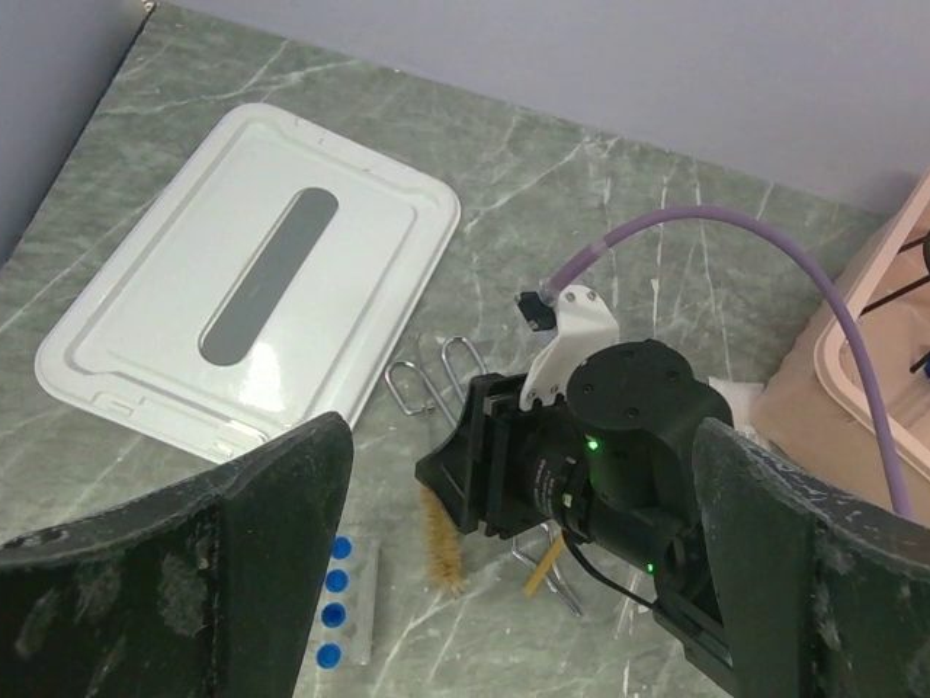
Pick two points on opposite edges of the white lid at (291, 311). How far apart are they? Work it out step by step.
Actual size ~ 21.5 cm
Edges: (133, 230), (386, 360)
Apparent size = sqrt((386 - 133)**2 + (360 - 230)**2) = 284 px
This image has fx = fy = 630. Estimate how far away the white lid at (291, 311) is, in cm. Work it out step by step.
Distance = focal length * actual size / apparent size = 630 * 21.5 / 284 = 47.7 cm
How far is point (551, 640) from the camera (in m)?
0.452
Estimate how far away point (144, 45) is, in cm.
54.9
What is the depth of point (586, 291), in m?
0.379
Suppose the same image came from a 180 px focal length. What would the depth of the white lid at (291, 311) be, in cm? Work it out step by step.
Distance = focal length * actual size / apparent size = 180 * 21.5 / 284 = 13.6 cm
